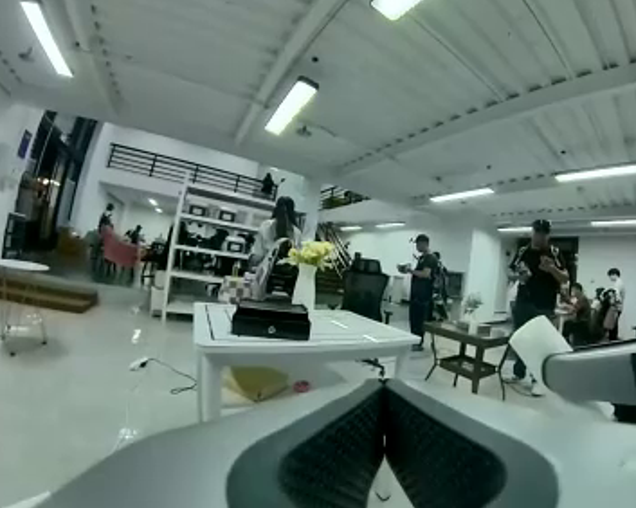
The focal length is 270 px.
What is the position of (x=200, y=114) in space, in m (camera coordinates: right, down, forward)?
(-1.794, -2.016, 3.765)

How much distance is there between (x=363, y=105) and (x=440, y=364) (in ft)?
9.45

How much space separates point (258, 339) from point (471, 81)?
2743 millimetres

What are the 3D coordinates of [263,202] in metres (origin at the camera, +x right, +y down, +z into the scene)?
(-0.822, -0.765, 4.126)

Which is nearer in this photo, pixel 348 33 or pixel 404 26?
pixel 404 26

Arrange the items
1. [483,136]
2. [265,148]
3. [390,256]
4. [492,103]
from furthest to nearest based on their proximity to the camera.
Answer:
[390,256] > [265,148] > [483,136] > [492,103]

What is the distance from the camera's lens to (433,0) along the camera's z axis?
135.5 centimetres

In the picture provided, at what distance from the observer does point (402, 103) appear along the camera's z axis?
2681mm

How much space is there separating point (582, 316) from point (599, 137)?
124.19 inches

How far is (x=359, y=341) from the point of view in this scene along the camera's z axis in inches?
35.84

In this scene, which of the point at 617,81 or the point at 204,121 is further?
the point at 204,121

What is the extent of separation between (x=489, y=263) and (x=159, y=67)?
21.165 feet

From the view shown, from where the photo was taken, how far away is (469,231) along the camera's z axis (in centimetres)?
505.4

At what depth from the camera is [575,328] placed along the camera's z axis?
322.5 cm

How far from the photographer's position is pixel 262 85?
2.86 meters

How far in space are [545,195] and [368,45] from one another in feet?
14.12

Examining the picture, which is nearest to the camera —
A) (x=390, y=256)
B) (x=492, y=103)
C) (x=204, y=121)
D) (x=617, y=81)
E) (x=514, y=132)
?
(x=617, y=81)

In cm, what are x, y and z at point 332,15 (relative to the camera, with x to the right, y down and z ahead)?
(1.1, -179.3, 166.8)

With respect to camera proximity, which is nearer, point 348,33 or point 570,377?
point 570,377

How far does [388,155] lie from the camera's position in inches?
147.67

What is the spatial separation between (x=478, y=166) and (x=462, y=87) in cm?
185.7

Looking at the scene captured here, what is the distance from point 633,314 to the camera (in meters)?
3.20

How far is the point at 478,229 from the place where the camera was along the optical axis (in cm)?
499.0
